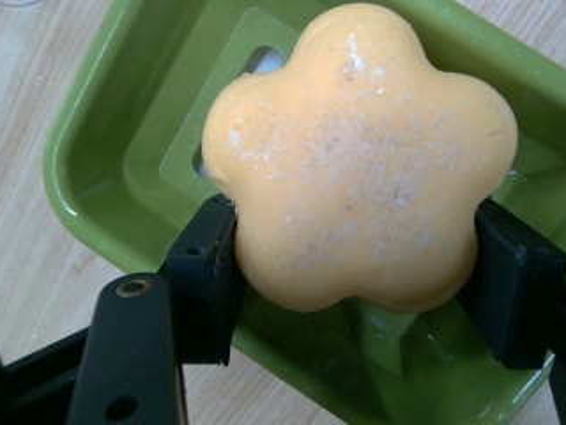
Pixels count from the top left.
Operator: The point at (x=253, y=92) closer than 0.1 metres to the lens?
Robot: yes
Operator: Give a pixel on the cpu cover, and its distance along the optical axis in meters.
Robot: I can't find the cpu cover in this picture.
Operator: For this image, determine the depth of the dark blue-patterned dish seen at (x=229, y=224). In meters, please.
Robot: I don't see any dark blue-patterned dish in this image.
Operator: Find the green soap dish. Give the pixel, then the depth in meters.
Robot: (x=99, y=114), 0.099 metres
